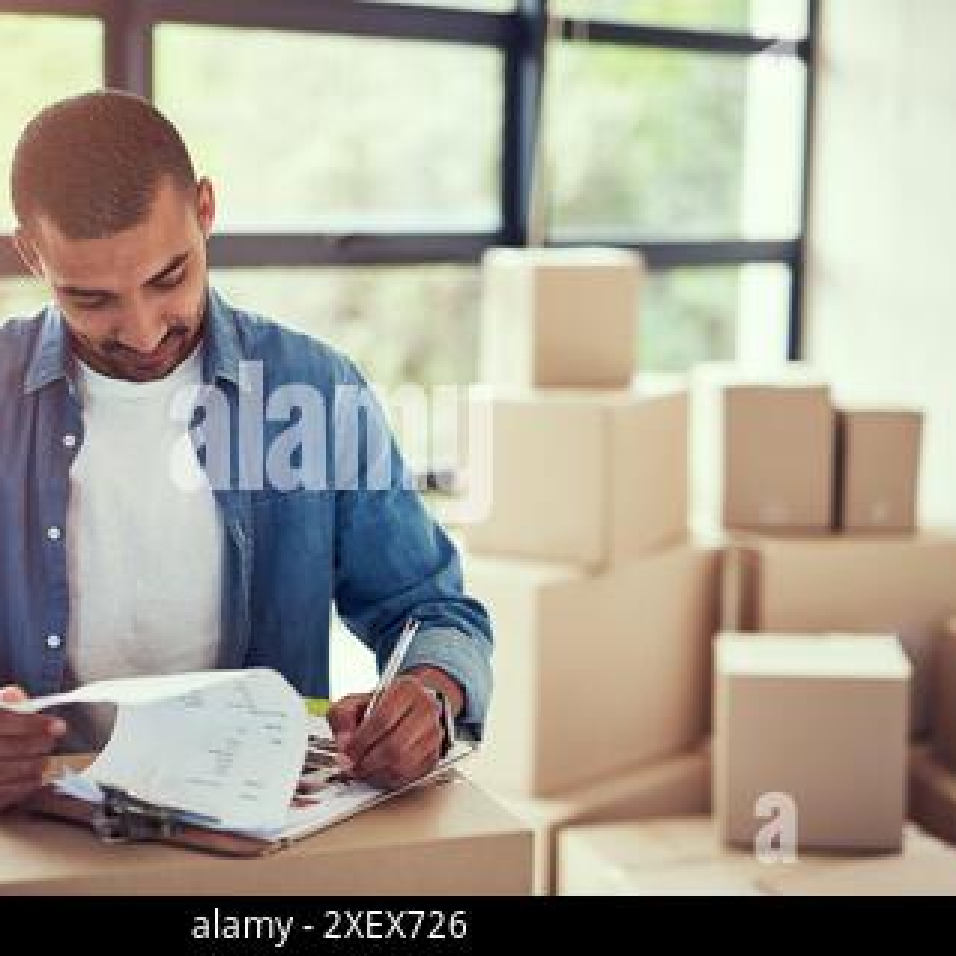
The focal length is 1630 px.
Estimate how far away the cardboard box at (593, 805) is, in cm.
275.0
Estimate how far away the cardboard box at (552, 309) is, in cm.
280.3
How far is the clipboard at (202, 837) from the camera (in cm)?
103.0
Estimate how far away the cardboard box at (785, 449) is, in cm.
294.7
